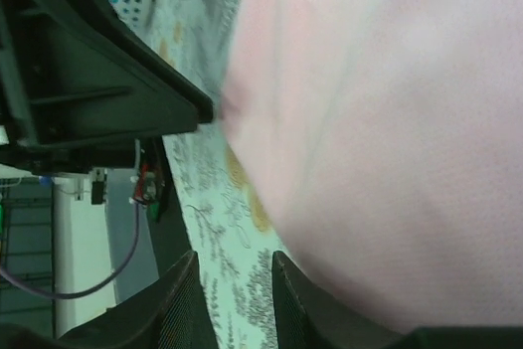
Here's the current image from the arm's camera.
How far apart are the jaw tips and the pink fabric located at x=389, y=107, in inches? 3.0
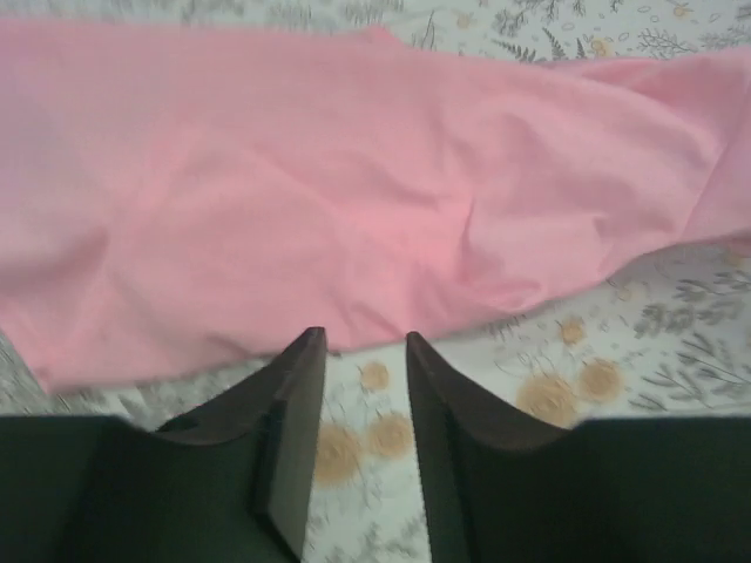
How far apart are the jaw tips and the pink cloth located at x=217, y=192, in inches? 8.7
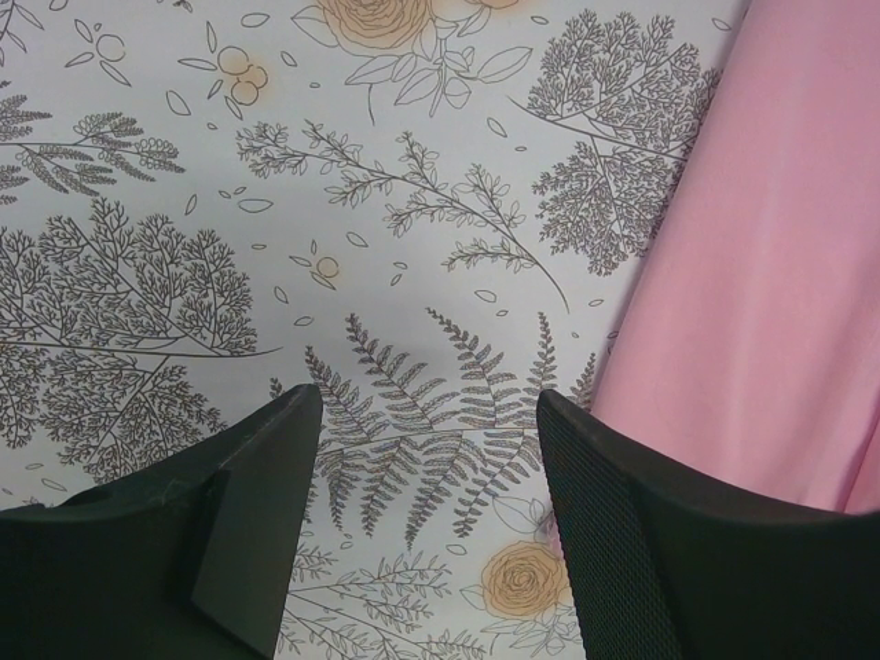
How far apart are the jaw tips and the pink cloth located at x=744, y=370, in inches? 5.7
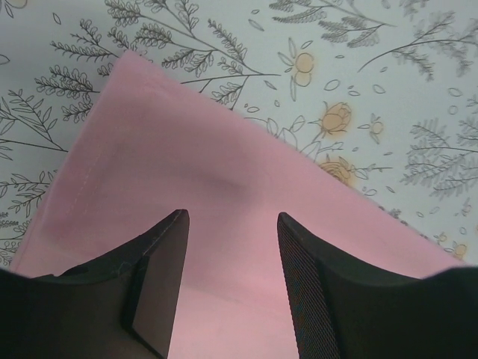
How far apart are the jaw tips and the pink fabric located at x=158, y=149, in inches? 2.1
